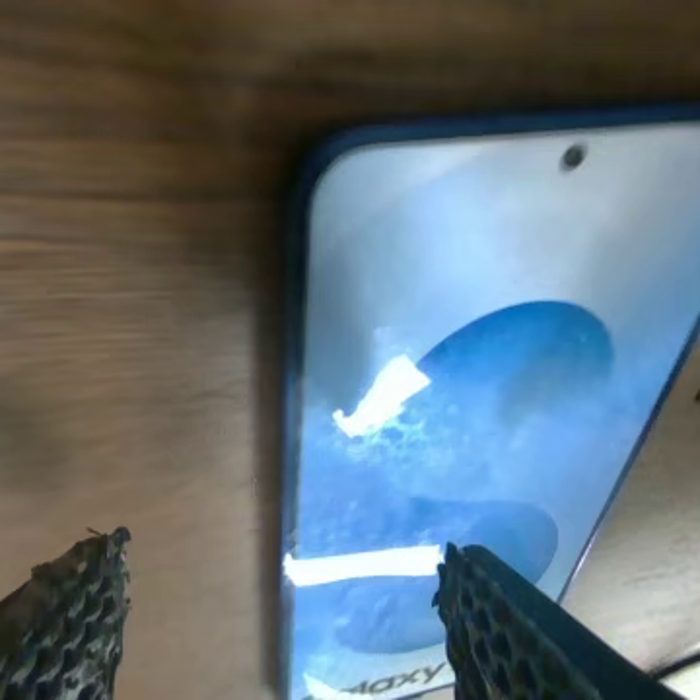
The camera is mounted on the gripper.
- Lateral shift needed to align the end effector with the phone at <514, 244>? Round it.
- Right by 0.03 m.
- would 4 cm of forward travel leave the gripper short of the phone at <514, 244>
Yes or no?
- No.
